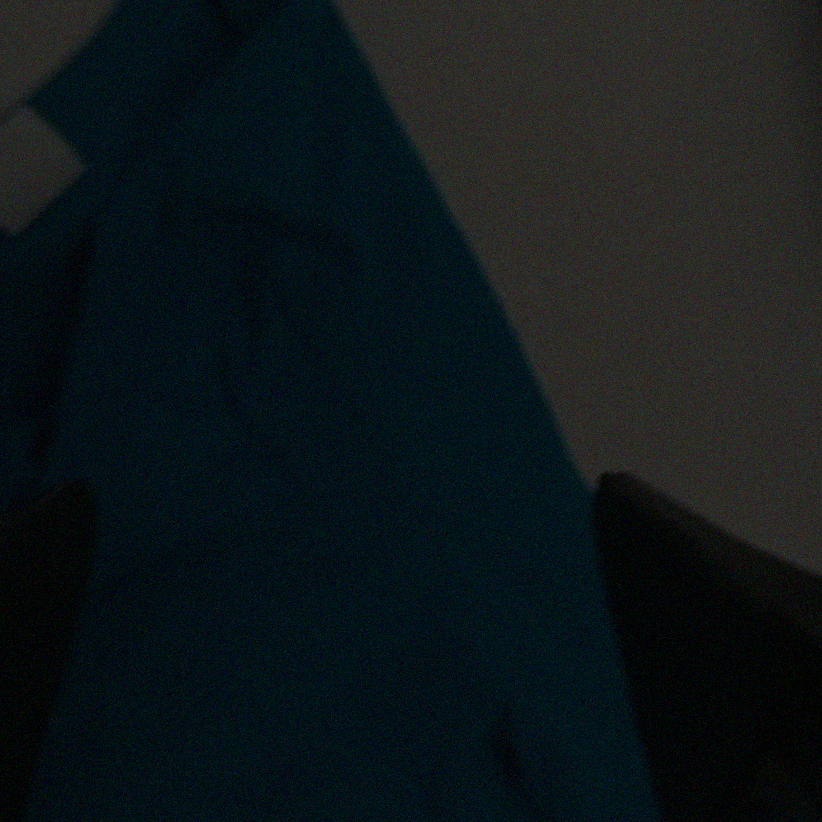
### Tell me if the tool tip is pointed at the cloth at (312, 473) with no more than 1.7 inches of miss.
No

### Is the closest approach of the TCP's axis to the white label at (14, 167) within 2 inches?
No

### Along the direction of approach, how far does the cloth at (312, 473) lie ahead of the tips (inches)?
2.7 inches

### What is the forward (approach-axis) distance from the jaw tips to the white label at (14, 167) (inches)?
4.1 inches

